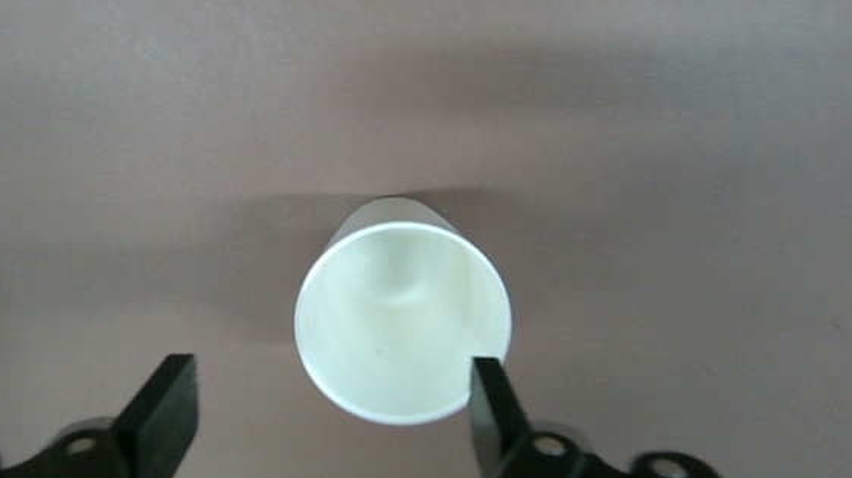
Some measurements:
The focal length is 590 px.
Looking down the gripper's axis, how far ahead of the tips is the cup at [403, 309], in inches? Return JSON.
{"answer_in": 4.7}

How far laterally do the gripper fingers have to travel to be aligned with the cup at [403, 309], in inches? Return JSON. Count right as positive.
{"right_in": 1.0}

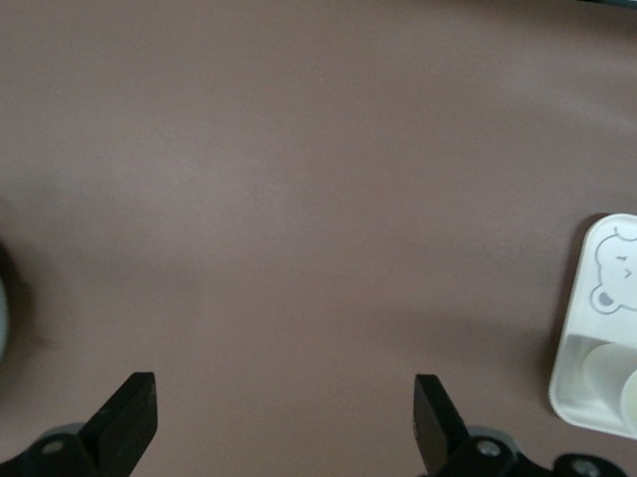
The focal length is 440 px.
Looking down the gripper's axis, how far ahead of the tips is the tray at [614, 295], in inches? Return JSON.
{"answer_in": 11.0}

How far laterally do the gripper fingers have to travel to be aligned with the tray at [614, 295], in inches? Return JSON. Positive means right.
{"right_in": 12.6}

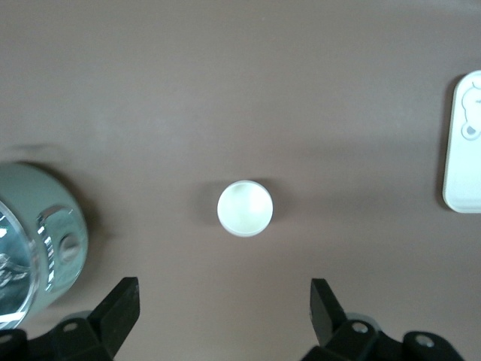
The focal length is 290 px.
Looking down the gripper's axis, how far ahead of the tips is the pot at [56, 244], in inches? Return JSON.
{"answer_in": 9.1}

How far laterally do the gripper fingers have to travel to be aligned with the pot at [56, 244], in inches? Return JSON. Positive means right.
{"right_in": -9.7}

